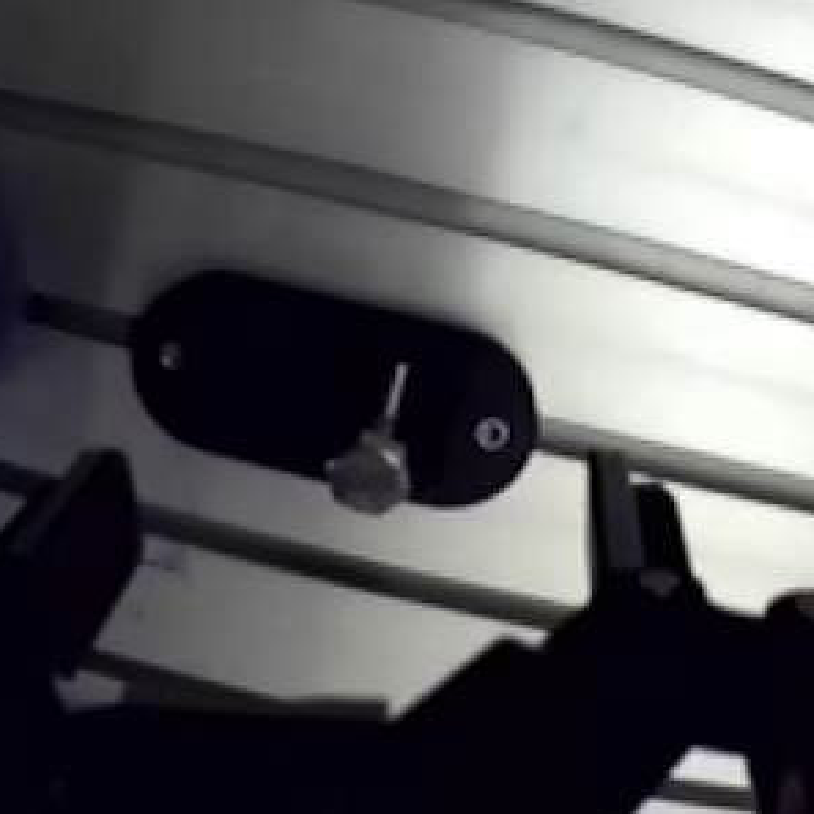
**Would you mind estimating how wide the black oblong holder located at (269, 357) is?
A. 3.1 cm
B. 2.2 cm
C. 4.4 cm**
C. 4.4 cm

